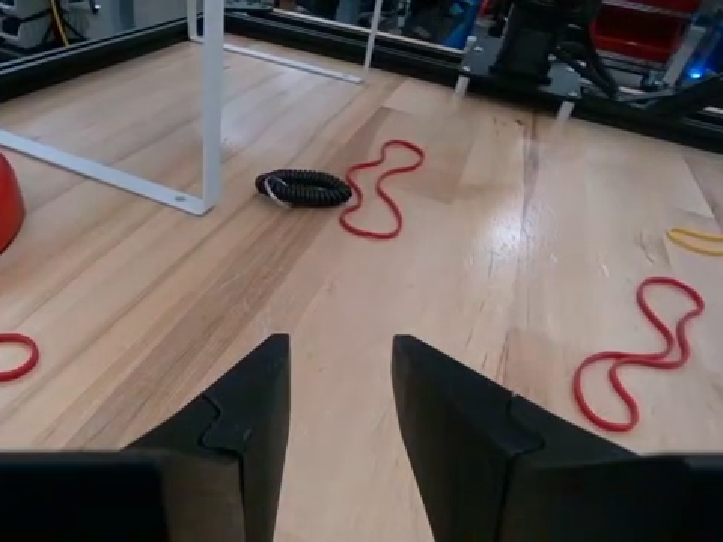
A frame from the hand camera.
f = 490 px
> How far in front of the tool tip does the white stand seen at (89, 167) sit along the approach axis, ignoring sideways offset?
About 21.4 centimeters.
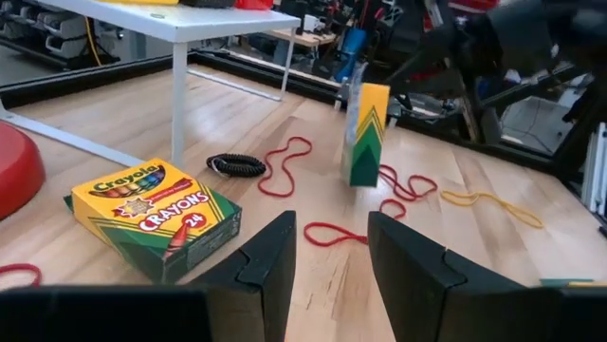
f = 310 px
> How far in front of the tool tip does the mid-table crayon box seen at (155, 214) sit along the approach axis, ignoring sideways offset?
About 8.9 centimeters.
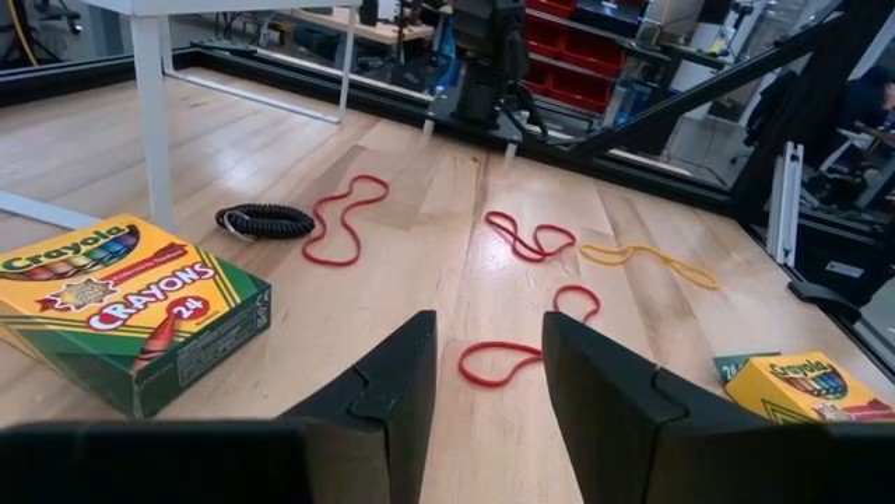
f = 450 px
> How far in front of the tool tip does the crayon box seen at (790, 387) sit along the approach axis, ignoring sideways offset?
About 11.7 centimeters.
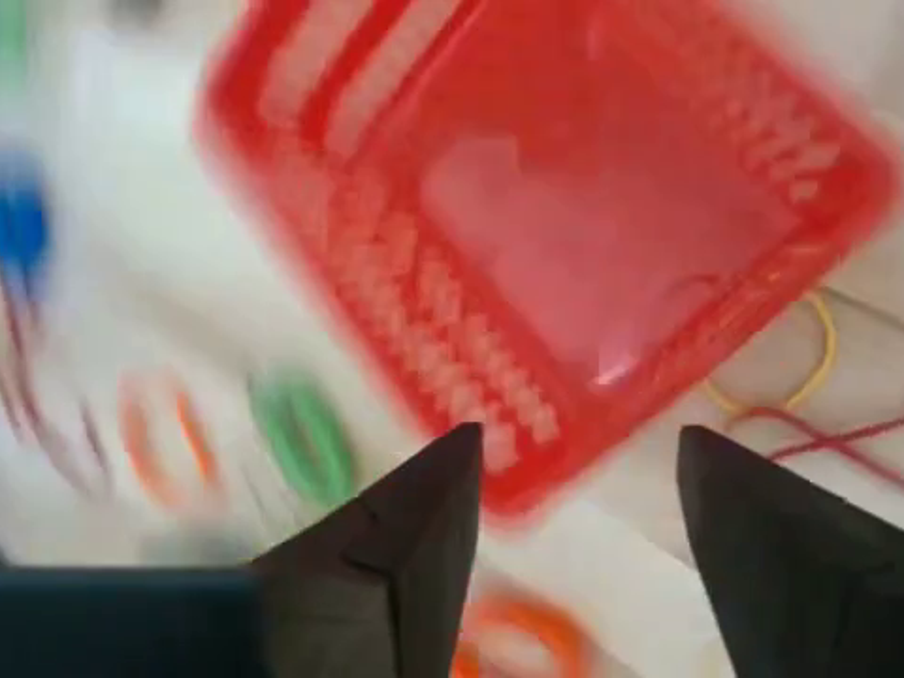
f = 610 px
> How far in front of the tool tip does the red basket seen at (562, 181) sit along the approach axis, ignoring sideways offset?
About 10.5 centimeters.
